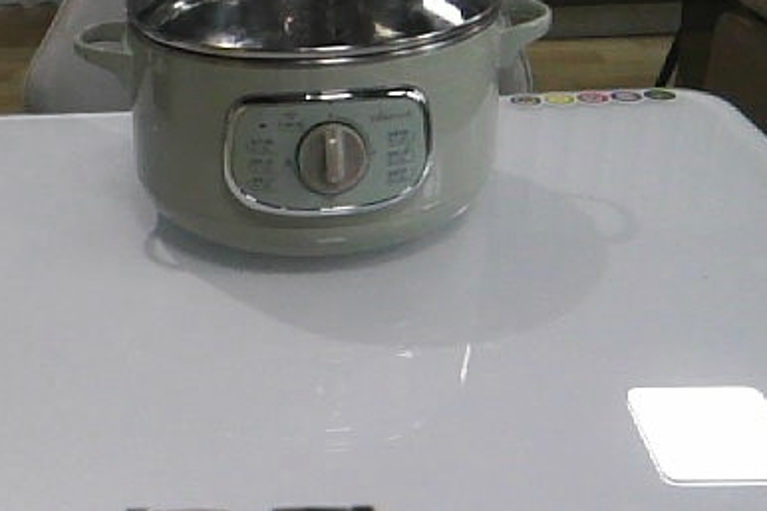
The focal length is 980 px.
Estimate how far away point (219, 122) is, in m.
0.559
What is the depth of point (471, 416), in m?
0.482
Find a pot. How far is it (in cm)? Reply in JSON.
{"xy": [310, 78], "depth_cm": 53.3}
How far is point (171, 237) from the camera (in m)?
0.659
